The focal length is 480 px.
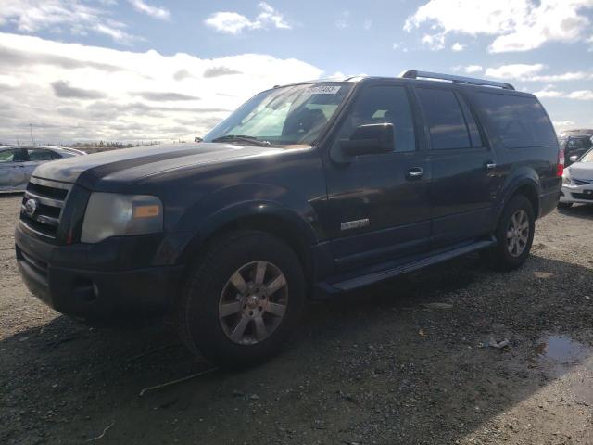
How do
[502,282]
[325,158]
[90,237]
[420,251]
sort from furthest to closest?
[502,282] → [420,251] → [325,158] → [90,237]

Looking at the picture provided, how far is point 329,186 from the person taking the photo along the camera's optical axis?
3365 mm

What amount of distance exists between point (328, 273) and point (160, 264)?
1.29 meters

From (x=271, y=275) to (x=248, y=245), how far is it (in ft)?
0.97

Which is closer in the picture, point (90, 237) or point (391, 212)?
point (90, 237)

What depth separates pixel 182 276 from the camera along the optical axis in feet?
8.96

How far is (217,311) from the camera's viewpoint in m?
2.81

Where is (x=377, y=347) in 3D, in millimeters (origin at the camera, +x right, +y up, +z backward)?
(575, -884, -3387)

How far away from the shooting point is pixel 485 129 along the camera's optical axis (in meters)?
4.92

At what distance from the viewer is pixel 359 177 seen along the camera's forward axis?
354cm

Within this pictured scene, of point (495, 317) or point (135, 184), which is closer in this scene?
point (135, 184)

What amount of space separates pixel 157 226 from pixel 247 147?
1.08 m

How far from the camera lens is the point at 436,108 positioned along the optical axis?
4426 millimetres

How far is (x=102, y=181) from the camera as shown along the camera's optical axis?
2727 mm

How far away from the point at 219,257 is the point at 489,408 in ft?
5.68

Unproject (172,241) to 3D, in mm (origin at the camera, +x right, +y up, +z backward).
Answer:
(-688, -106, -2654)

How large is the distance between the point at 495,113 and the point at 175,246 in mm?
3958

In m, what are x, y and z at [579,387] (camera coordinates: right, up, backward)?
(1.70, -0.99, -2.87)

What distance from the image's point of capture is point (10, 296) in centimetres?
437

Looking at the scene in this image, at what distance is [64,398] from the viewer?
2.74 m

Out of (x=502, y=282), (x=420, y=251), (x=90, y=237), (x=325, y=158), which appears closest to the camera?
(x=90, y=237)

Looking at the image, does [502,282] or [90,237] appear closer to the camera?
[90,237]

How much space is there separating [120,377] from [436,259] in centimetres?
276
